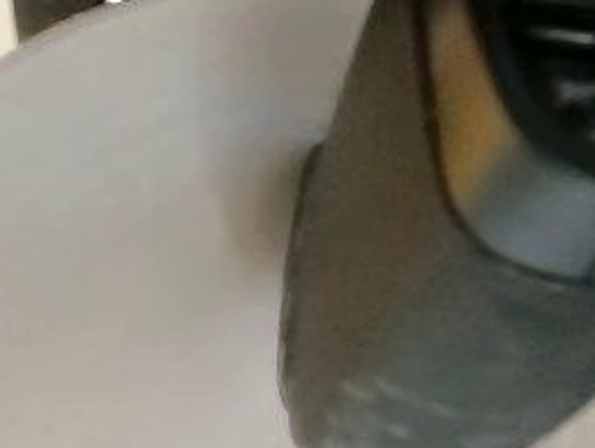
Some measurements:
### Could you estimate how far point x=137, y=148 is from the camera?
7.8 cm

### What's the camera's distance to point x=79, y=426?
9.6 cm

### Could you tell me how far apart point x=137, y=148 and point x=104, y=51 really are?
1.5 cm

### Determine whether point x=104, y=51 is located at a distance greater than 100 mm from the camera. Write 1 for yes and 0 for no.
0

